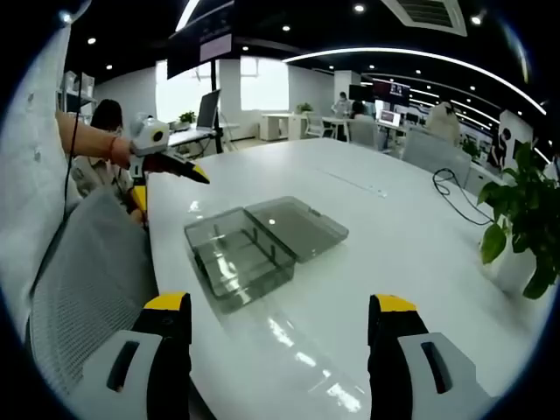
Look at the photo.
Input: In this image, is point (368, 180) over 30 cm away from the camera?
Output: Yes
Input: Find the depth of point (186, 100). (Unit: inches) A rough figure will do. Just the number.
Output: 140
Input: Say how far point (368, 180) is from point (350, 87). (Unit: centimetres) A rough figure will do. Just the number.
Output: 374
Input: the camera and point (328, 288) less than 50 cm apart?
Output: Yes
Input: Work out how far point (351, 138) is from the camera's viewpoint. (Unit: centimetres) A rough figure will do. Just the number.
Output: 203
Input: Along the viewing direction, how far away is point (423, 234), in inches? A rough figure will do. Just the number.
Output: 13
